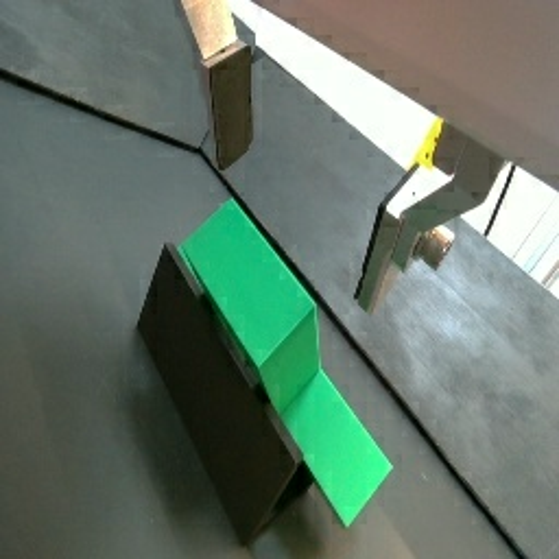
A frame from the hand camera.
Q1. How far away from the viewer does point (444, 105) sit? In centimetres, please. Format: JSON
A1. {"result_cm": 6.4}

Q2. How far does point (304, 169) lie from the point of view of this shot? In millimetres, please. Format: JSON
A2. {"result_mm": 488}

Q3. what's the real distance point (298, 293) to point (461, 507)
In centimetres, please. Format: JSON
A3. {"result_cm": 25.4}

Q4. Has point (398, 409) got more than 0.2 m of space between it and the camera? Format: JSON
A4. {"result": true}

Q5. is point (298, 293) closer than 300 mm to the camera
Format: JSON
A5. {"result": true}

